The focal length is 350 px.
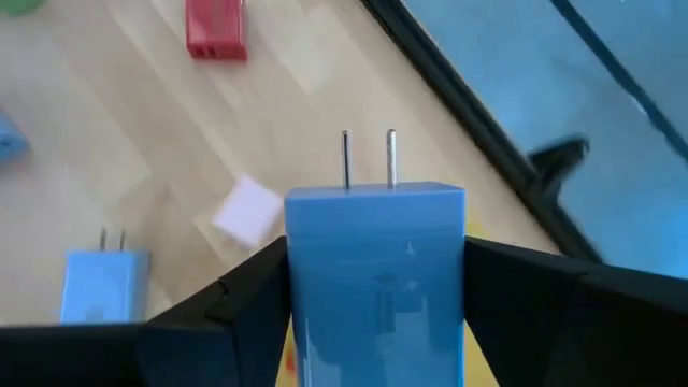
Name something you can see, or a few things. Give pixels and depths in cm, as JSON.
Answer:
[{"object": "blue plug block", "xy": [375, 253], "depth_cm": 8.6}]

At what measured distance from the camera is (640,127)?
4.168ft

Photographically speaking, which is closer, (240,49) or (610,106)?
(240,49)

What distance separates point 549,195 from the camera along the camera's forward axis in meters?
0.299

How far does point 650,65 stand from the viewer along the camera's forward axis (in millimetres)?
1361

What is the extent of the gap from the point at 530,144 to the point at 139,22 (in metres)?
1.179

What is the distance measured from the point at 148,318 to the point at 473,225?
0.914 ft

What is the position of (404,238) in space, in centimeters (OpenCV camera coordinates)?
(1.6, 1.1, 8.7)

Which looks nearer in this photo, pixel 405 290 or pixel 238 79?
pixel 405 290

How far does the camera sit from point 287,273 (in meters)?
0.090

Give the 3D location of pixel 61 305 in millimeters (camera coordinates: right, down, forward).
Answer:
(-187, 76, 231)

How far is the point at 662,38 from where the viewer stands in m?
1.390

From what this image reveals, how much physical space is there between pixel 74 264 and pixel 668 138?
1769mm

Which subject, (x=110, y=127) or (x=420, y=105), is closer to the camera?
(x=110, y=127)

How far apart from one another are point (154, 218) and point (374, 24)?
260mm

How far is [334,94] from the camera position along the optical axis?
0.313 m

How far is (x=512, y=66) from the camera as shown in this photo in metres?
1.212

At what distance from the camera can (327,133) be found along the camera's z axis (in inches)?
12.06
